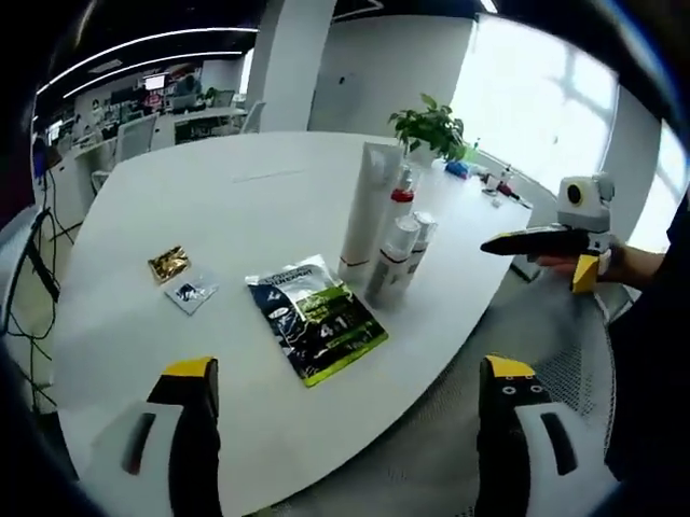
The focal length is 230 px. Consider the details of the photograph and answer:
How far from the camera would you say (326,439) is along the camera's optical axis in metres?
0.157

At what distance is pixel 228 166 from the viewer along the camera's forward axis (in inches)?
22.12

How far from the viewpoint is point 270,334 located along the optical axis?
23.1cm

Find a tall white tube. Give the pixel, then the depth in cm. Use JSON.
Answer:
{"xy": [367, 211], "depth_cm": 24.8}

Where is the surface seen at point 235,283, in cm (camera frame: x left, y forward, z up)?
(14.8, 27.0, -3.4)

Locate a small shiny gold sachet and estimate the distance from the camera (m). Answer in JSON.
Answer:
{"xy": [168, 263], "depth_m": 0.259}

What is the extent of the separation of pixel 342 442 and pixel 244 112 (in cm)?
266.2

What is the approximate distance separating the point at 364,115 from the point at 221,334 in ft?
10.766

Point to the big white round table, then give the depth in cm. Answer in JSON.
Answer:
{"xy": [216, 204], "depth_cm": 40.0}

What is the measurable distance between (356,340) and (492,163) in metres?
2.420

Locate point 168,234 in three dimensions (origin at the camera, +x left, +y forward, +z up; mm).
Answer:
(317, 305, 42)

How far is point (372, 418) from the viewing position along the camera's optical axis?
18.2 cm

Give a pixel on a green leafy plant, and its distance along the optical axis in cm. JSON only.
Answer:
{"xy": [431, 127], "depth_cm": 84.7}

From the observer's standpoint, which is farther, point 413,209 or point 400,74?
point 400,74

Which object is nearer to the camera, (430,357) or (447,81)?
(430,357)

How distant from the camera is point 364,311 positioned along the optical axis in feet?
0.919

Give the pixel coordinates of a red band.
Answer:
(402, 196)

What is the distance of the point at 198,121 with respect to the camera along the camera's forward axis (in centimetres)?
242.1

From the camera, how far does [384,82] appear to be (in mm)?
2310

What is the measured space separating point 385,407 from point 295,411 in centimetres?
8.9

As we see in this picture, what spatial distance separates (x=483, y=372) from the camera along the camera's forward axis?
0.087 metres

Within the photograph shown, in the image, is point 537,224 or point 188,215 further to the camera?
point 537,224
